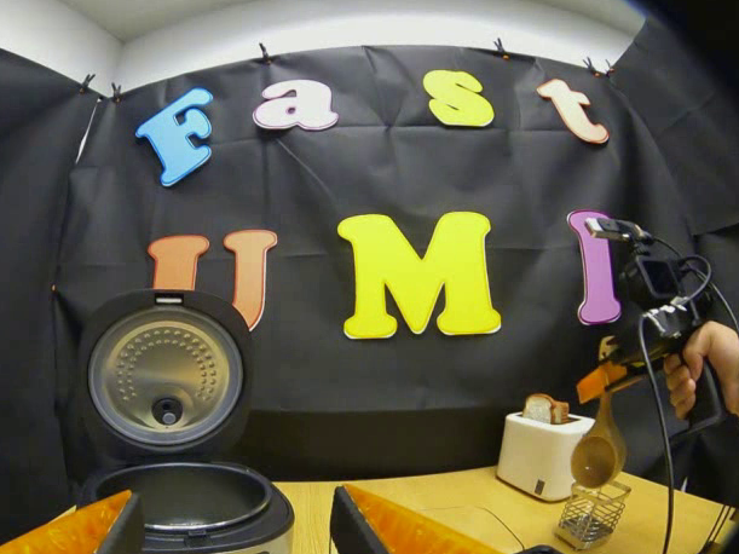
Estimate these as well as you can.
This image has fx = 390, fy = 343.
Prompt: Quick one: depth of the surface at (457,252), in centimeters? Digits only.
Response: 78.5

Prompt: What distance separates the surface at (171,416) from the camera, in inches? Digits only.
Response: 15.0

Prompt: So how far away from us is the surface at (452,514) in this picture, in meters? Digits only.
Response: 0.504

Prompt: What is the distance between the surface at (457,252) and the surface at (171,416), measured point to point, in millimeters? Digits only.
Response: 631

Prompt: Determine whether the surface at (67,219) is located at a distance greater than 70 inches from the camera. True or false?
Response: False.

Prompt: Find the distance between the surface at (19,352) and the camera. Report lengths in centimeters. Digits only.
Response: 58.5

